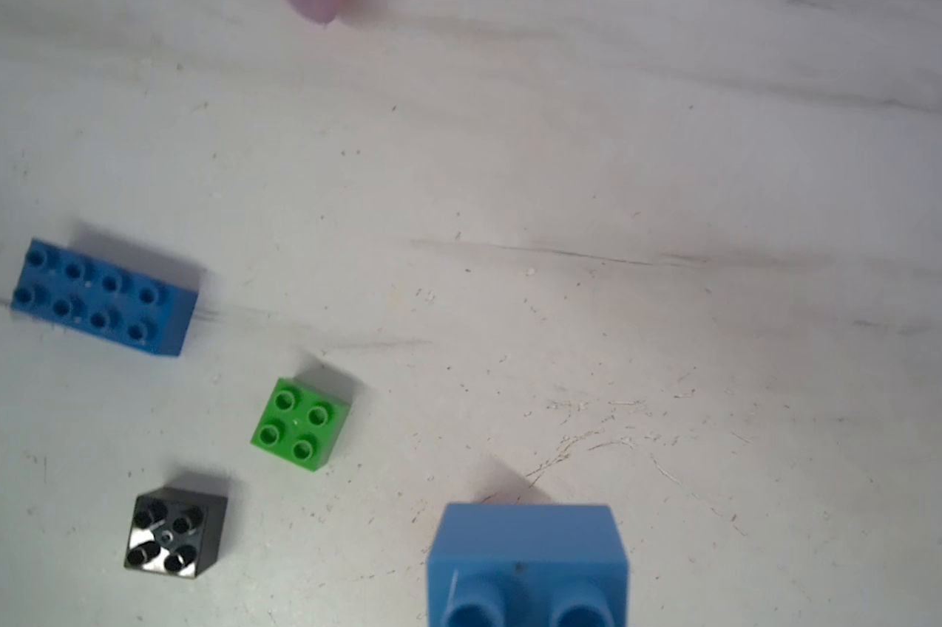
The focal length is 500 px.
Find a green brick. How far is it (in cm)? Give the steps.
Position in the image: (304, 419)
Endpoints: (265, 409), (335, 440)
Span in pixels = √((335 − 265)² + (440 − 409)²) = 77 px
Real span ≈ 3.4 cm
Depth = focal length × real span ÷ span in pixels = 500 × 3.4 ÷ 77 = 22.1 cm
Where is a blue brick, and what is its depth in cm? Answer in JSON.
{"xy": [526, 569], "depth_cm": 7.5}
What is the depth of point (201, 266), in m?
0.247
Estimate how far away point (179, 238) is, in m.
0.245
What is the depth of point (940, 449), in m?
0.295
